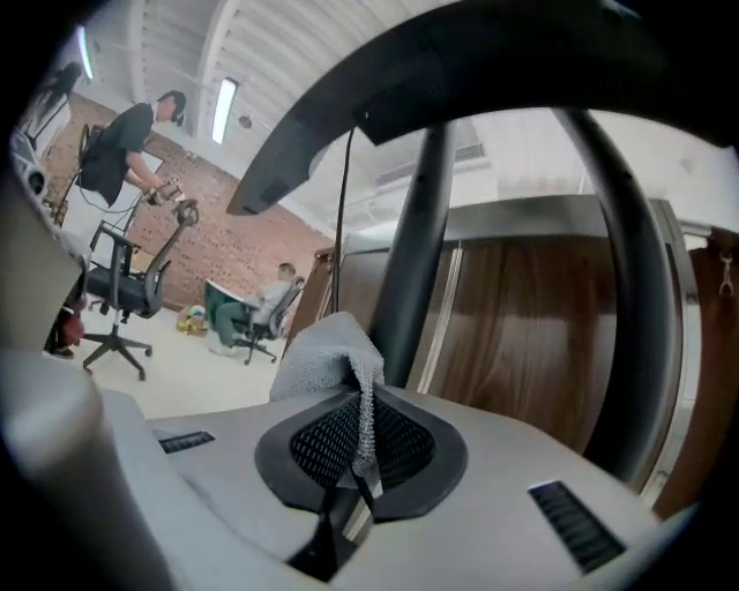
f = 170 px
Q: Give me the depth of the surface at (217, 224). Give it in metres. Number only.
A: 2.31
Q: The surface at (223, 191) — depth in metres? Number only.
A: 2.25
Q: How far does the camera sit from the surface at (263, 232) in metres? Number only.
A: 2.97
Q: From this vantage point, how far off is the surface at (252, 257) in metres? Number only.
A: 2.88
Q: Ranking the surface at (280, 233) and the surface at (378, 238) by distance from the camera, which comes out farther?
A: surface at (280, 233)
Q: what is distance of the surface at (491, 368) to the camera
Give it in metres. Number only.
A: 0.21
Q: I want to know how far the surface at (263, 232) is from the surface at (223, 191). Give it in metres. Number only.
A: 1.09
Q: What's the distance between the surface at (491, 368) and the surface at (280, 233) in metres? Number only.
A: 3.86
